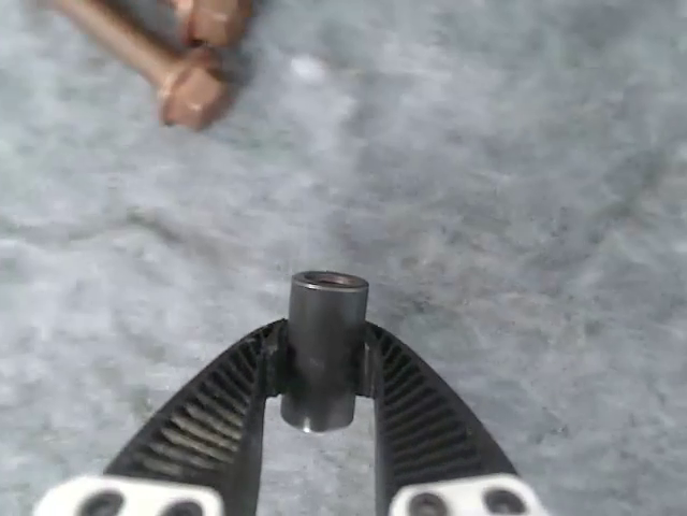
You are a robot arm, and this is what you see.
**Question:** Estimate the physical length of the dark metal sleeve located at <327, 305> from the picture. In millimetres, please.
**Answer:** It comes to about 37 mm.

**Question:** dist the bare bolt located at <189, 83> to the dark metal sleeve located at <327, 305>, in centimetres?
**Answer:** Approximately 6.2 cm.

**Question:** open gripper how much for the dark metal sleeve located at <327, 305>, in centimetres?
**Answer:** 1.6 cm or so.

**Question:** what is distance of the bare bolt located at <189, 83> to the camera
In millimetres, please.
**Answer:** It's roughly 115 mm from the lens.

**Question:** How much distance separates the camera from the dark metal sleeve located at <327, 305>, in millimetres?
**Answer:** Around 109 mm.

